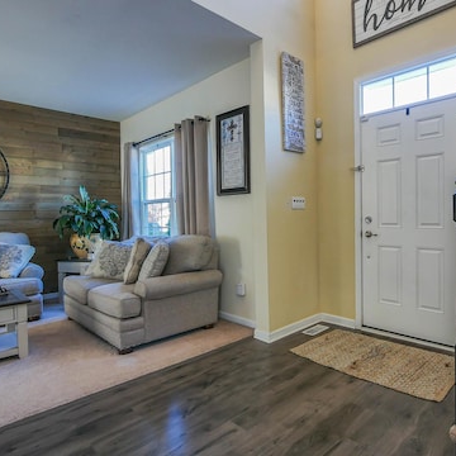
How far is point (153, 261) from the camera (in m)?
3.047
